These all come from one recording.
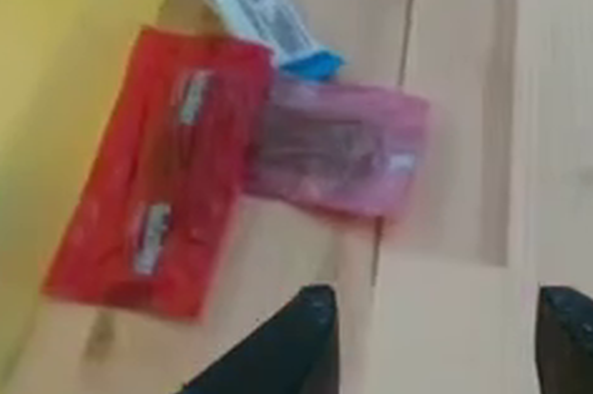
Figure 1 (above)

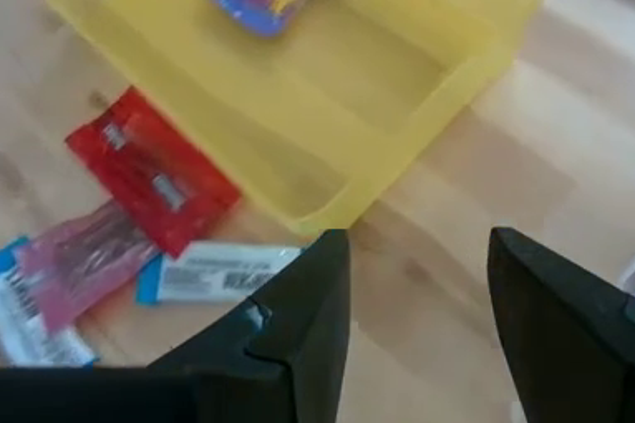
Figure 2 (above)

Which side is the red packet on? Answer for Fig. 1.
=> left
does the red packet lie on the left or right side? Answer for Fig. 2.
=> left
